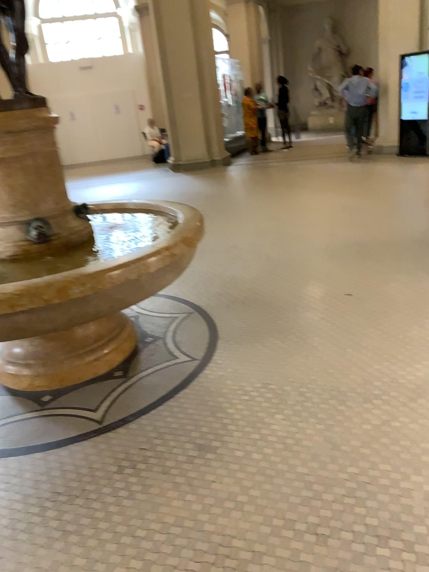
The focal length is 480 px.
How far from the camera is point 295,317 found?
323 centimetres

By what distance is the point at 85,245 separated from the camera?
8.95 ft

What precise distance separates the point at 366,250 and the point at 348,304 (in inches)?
48.0

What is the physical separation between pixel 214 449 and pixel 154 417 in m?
0.40

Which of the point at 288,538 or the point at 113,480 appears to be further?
the point at 113,480

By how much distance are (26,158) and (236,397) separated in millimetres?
1670

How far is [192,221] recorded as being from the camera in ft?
9.06

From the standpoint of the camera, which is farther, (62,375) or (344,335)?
(344,335)

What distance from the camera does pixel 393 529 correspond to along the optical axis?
1.64 m

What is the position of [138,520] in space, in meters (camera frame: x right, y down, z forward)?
(-0.29, 0.89, 1.79)

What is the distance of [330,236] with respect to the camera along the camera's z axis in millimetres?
4840

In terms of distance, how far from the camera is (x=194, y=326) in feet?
10.7

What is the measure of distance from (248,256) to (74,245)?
2.12 m

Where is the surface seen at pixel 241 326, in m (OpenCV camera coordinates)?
(0.17, 0.28, 3.19)

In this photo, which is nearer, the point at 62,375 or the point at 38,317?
the point at 38,317

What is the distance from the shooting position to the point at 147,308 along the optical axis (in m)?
3.54

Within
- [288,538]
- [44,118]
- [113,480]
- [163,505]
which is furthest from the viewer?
[44,118]

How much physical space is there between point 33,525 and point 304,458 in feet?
3.61

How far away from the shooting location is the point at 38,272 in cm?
255

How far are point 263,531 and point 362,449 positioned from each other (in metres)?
0.58

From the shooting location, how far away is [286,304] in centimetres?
345

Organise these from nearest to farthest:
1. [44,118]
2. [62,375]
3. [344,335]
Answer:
1. [44,118]
2. [62,375]
3. [344,335]

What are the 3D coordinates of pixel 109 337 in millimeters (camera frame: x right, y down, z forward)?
(-651, 326, 2932)
